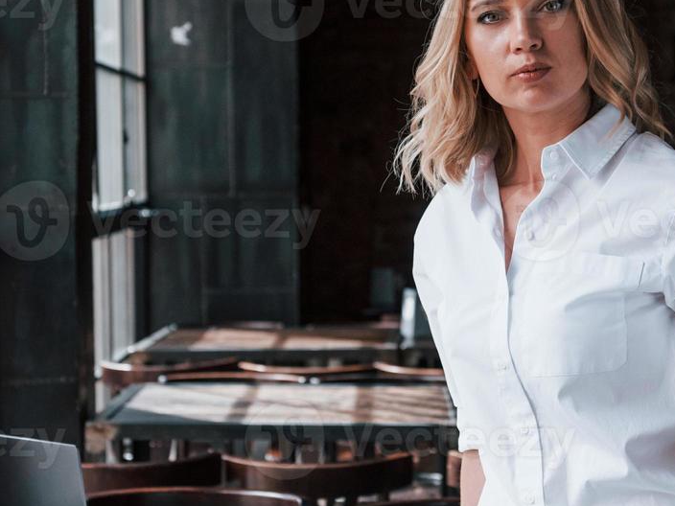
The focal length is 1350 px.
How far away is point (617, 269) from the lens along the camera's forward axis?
1.52 m

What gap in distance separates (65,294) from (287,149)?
325 centimetres

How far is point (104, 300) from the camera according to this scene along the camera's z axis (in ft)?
20.4

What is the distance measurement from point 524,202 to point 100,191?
180 inches

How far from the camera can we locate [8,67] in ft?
14.1

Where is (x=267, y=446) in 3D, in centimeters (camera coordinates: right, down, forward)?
(-31, 85, 595)

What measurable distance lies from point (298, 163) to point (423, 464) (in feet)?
12.7

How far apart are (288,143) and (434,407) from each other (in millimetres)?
3551

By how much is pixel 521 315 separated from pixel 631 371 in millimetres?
146

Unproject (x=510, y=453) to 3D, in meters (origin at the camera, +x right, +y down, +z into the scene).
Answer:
(0.20, 0.24, 1.58)

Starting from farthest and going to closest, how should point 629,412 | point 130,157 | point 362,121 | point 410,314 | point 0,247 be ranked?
point 362,121 → point 130,157 → point 410,314 → point 0,247 → point 629,412

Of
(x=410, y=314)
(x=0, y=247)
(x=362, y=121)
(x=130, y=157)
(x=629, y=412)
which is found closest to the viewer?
(x=629, y=412)

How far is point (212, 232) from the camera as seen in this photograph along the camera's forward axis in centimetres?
746

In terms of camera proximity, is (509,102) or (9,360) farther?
(9,360)

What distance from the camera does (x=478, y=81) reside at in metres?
1.81

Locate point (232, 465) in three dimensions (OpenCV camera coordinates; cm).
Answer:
(-26, 52, 330)

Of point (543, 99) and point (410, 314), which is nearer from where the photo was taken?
point (543, 99)

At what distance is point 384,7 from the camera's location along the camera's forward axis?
9.10 m

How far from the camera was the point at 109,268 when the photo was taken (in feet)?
20.8

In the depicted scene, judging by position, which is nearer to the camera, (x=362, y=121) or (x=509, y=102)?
(x=509, y=102)

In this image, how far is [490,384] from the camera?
161cm

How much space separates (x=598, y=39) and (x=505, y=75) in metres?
0.12

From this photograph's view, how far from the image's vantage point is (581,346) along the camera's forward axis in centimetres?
152
